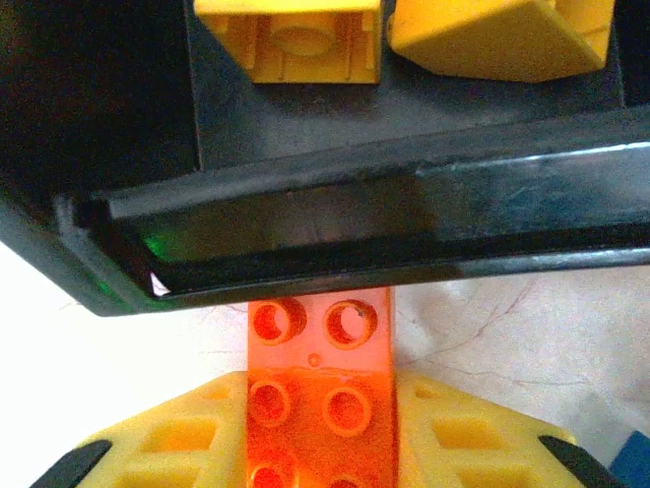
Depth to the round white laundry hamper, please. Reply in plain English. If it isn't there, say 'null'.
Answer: null
Does the photo show an orange-red brick?
Answer: yes
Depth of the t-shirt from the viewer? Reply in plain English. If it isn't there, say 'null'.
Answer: null
Give the depth of point 142,88 relative to the camera. Reply in plain English.
Answer: Looks like 0.082m.
